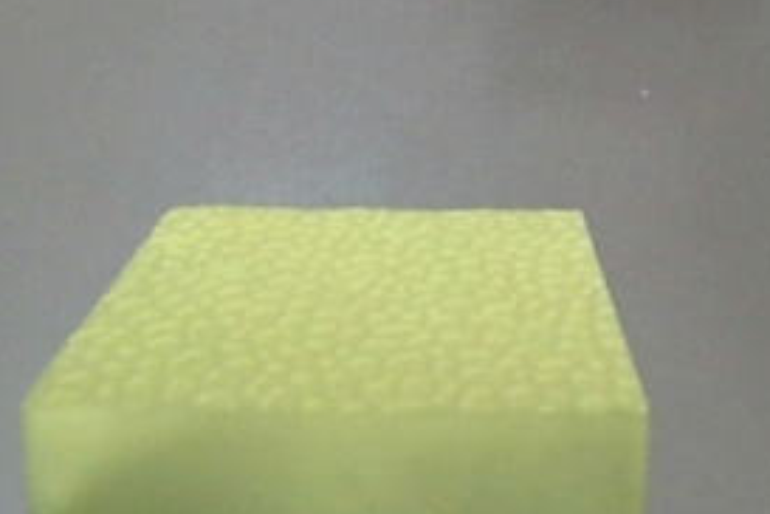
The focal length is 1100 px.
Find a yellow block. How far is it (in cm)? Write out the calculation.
Pixel: (334, 444)
Endpoints: (29, 499), (641, 499)
Size in pixels = 641 − 29 = 612 px
True size ≈ 5.9 cm
Distance = focal length × true size ÷ size in pixels = 1100 × 5.9 ÷ 612 = 10.6 cm
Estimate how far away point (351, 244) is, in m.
0.146
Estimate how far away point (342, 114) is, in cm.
36.1
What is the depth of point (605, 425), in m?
0.103
